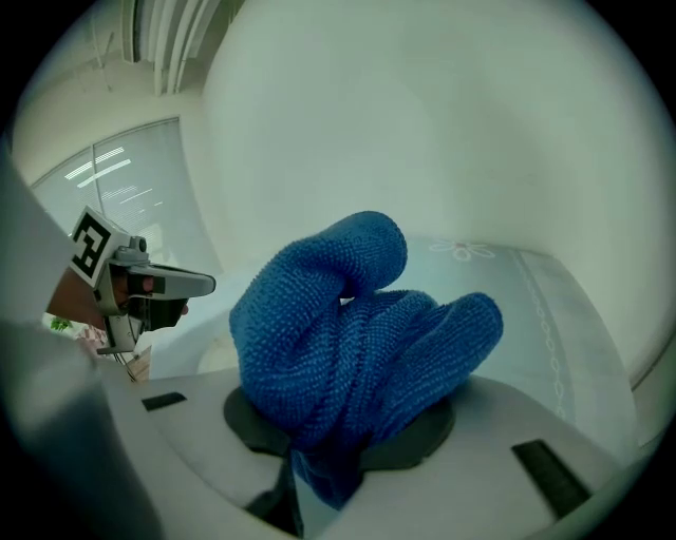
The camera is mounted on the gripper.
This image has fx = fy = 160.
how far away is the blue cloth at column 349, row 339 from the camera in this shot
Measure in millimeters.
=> 62 mm
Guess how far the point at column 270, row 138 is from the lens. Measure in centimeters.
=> 58.7 cm
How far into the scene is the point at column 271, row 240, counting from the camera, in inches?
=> 36.2 in
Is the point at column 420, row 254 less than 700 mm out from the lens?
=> Yes
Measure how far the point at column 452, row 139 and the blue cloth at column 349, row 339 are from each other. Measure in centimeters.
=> 45.5 cm
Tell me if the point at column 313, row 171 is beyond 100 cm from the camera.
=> No
